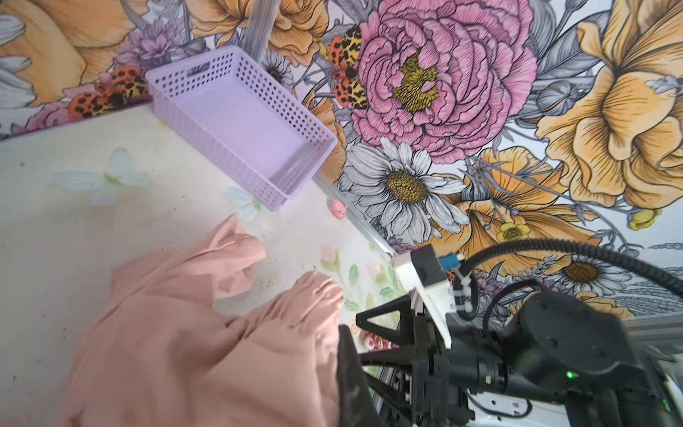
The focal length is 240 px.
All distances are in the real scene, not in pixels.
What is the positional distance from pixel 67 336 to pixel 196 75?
1.591 feet

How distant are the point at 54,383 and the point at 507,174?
2.477ft

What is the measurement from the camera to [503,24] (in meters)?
0.381

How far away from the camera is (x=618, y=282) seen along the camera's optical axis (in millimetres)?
484

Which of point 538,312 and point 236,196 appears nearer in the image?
point 538,312

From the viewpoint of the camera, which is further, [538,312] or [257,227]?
[257,227]

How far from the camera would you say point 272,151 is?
605 millimetres

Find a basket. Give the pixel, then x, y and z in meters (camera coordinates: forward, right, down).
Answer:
(288, 107), at (0.634, -0.117, -0.243)

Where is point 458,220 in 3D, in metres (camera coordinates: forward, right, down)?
(0.591, 0.309, 0.033)

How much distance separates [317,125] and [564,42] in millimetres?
476

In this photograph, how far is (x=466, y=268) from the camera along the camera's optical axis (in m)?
0.242

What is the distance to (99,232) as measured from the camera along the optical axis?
0.365 meters

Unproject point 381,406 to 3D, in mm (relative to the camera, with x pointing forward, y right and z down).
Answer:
(422, 86, 331)

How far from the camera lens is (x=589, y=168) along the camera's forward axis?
1.365 ft

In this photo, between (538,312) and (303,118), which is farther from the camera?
(303,118)

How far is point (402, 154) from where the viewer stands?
0.577 m

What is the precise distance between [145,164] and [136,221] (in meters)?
0.108

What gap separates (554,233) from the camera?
0.496 m
